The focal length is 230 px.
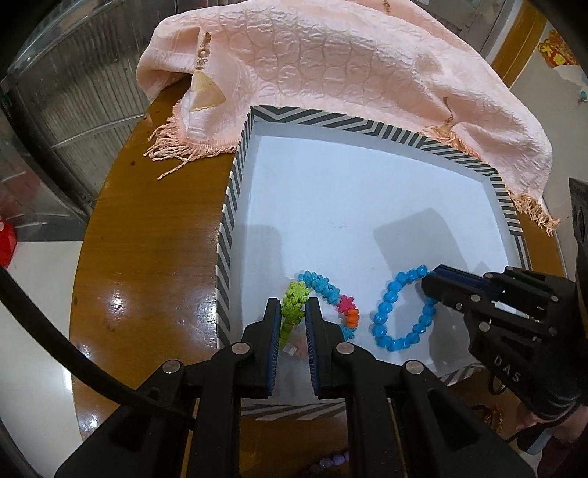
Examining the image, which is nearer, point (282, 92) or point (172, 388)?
point (172, 388)

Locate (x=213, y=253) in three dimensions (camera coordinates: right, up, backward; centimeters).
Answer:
(-5.9, -0.5, -15.8)

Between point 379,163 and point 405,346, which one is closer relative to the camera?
point 405,346

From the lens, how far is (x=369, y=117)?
0.789 ft

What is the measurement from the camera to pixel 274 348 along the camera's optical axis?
0.08 metres

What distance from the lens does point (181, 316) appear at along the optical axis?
0.14 m

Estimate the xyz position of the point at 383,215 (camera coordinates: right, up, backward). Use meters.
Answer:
(0.076, 0.027, -0.183)

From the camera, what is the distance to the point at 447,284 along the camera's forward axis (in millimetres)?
128

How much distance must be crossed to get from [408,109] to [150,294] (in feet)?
1.19

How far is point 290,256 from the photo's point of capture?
159 millimetres

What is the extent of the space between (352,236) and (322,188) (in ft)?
0.16

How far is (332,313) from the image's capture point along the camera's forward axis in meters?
0.15

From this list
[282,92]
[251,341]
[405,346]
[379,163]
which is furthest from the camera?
[282,92]

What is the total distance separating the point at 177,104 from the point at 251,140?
142 millimetres

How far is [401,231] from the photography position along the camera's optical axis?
7.07 inches

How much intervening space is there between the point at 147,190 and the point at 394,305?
9.11 inches

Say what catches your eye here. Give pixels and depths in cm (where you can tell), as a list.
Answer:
- multicoloured flower-bead bracelet (323, 290)
- striped-rim white tray (235, 206): 14.3 cm

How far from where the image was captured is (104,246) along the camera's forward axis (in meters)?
0.15
